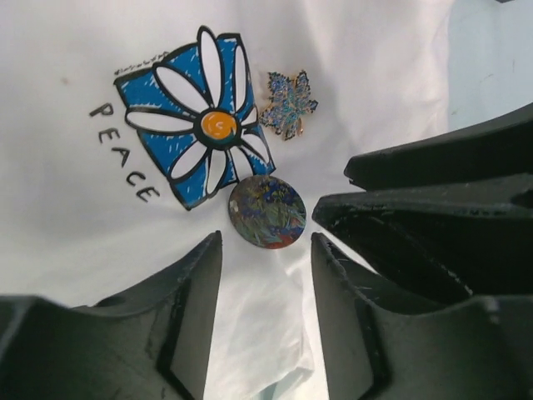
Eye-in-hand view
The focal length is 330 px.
Prompt: Estimate the position of the dark disc with respect to the gripper's fingertips: three numbers x, y, z in m, camera axes x right, y down, z forward.
Response: (0.001, -0.014, 0.022)

Prompt: Relative to the point where the closed fingertips meet, find the position of the glittery maple-leaf pin along the camera axes x right, y down, z forward. Give the answer in m.
Response: (0.015, -0.075, 0.036)

